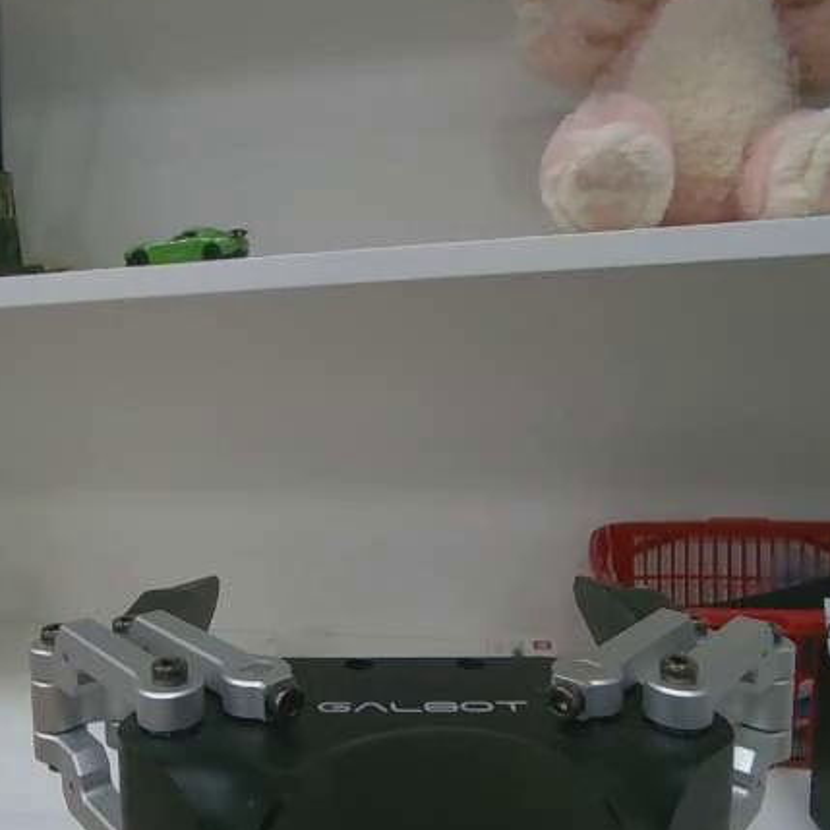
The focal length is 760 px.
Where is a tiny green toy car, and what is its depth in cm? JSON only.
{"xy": [204, 242], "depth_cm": 49.0}
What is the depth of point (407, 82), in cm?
61.8
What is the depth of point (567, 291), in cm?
62.2
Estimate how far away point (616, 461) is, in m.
0.639
